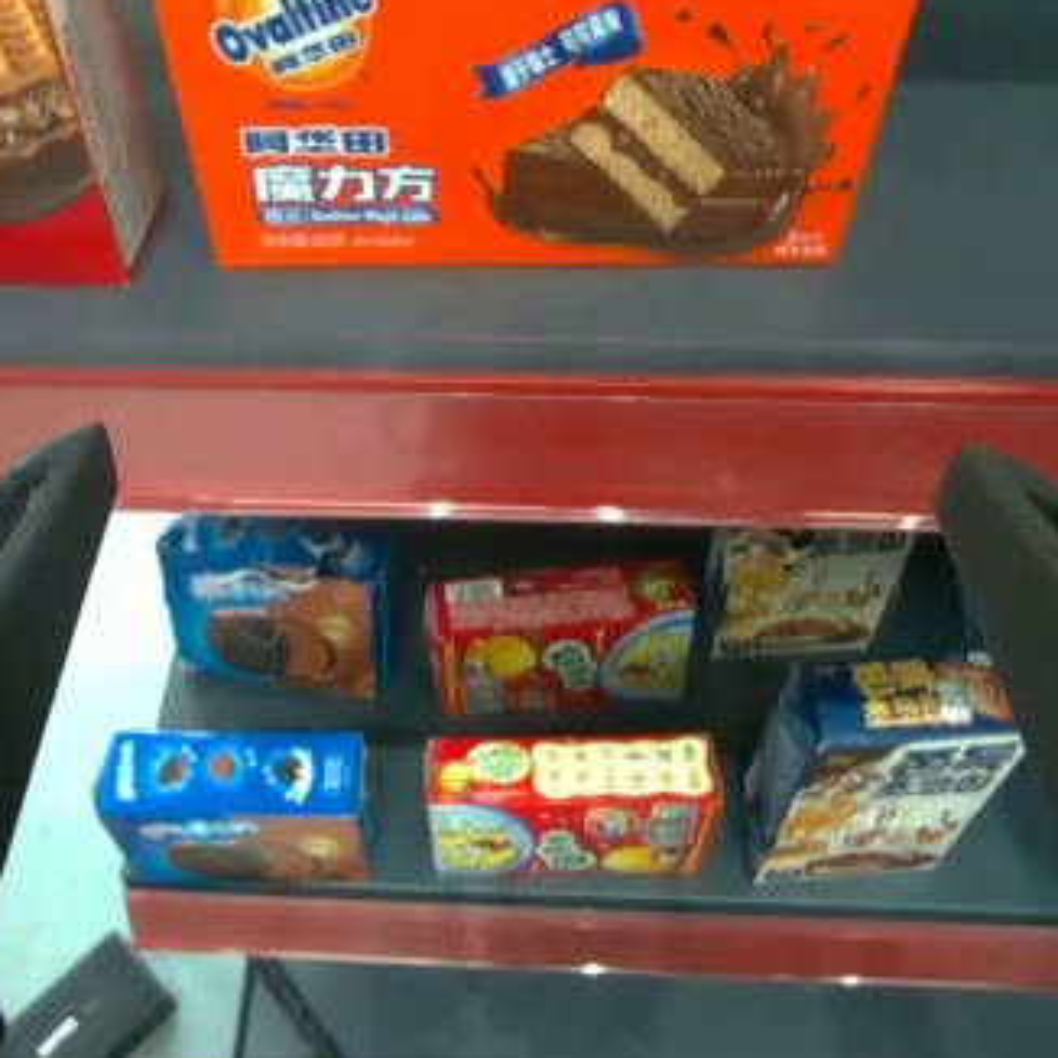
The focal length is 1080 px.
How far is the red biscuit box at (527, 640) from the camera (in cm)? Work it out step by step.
Physical size ≈ 14.1 cm
Edges: (430, 647), (689, 630)
Apparent size = √((689 − 430)² + (647 − 630)²) = 260 px
Depth = focal length × physical size ÷ apparent size = 1080 × 14.1 ÷ 260 = 58.6 cm
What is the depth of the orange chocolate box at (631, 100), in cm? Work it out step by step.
Physical size ≈ 16.6 cm
Edges: (180, 100), (884, 100)
Apparent size = 884 − 180 = 704 px
Depth = focal length × physical size ÷ apparent size = 1080 × 16.6 ÷ 704 = 25.5 cm
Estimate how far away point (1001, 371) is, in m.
0.27
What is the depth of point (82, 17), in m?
0.25
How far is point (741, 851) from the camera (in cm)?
58.5
